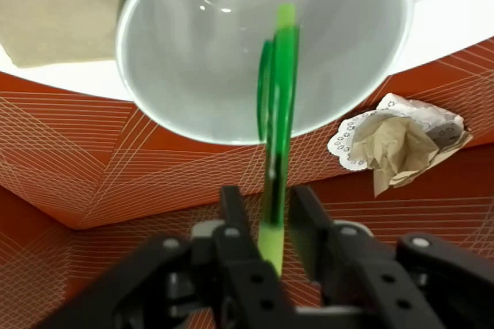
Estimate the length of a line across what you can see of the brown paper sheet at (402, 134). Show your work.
Real size ≈ 12.5 cm
Opposite edges: (390, 115), (426, 170)
Size in the image = sqrt((426 - 390)^2 + (170 - 115)^2) = 66 px
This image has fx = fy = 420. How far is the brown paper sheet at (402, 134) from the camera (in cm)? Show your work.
Distance = focal length * real size / size in the image = 420 * 12.5 / 66 = 79.5 cm
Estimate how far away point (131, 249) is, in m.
1.102
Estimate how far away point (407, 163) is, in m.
0.801
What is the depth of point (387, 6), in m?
0.166
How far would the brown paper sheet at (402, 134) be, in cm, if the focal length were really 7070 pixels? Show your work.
Distance = focal length * real size / size in the image = 7070 * 12.5 / 66 = 1339.0 cm
